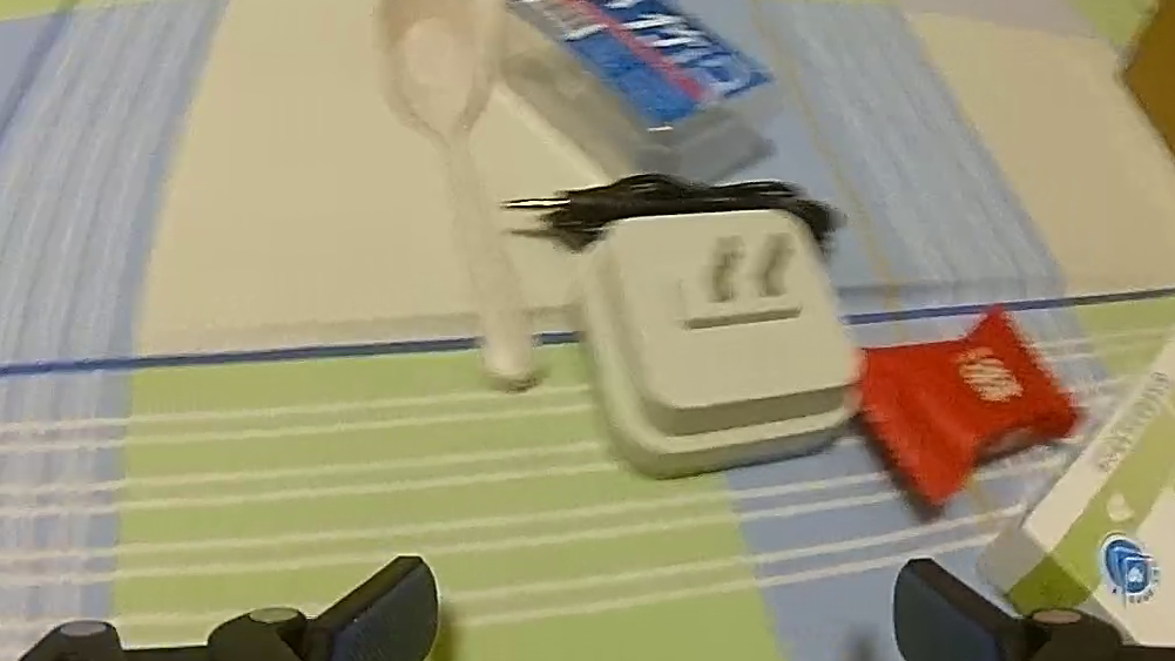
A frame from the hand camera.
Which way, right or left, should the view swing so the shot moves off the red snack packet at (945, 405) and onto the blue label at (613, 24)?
left
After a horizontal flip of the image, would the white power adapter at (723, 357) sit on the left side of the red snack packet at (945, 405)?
no
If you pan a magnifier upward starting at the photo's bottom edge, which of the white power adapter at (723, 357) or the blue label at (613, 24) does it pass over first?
the white power adapter
